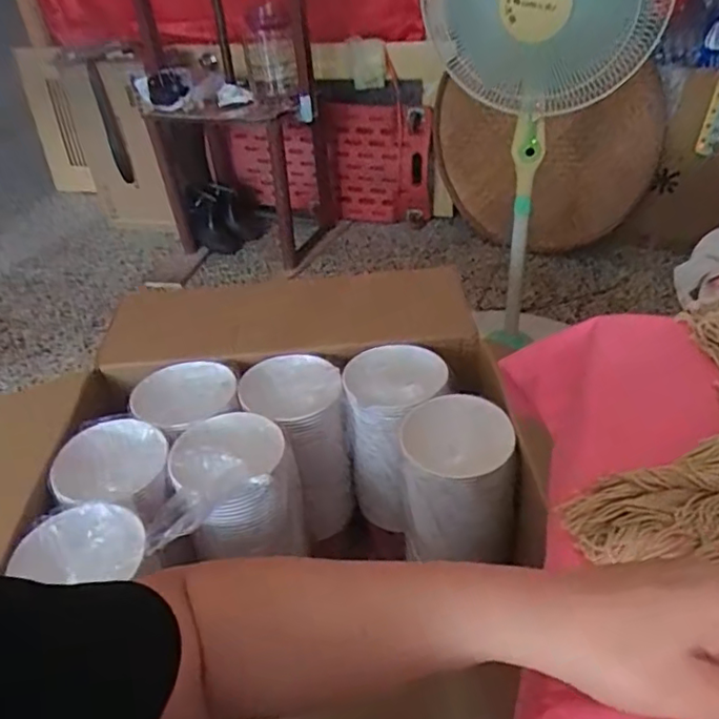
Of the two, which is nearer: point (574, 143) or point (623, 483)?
point (623, 483)

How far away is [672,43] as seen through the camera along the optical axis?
196.1 centimetres

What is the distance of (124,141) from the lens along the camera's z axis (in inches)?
93.16

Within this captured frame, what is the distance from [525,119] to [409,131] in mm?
1088

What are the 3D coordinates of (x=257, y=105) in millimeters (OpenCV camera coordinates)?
(-332, -821, 2065)

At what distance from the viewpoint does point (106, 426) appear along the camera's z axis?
0.981 meters

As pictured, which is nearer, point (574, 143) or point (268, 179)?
point (574, 143)

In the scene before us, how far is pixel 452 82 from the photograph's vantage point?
7.738ft

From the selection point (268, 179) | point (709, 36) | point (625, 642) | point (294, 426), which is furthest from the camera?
point (268, 179)

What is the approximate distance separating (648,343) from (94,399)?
3.036 feet

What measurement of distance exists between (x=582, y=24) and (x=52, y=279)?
6.333ft

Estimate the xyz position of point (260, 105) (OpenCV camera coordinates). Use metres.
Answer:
(-0.319, -0.816, 2.051)

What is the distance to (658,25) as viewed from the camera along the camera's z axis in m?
1.144

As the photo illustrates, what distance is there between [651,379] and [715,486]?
5.20 inches

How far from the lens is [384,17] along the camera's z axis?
8.540ft

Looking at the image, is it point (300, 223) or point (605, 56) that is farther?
point (300, 223)

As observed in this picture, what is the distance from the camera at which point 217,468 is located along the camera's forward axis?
0.865 m

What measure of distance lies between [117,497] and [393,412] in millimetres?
411

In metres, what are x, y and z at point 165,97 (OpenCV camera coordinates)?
(-0.627, -0.847, 2.062)

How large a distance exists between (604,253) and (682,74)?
0.581 metres

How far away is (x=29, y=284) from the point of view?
2339 mm

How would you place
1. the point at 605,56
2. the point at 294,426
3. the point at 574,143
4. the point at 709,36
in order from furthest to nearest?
the point at 574,143 → the point at 709,36 → the point at 605,56 → the point at 294,426

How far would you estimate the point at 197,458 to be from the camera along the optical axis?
35.28 inches
